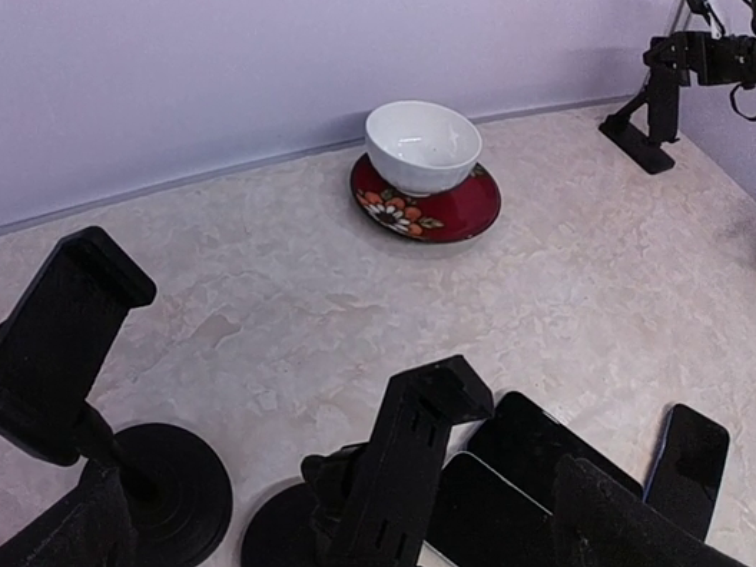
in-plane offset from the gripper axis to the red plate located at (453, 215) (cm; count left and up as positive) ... [-12.1, -10.5]
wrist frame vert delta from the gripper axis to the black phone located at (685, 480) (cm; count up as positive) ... -22.0
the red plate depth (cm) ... 50.7
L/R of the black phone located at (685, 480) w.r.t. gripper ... right
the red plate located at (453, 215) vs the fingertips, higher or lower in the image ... higher
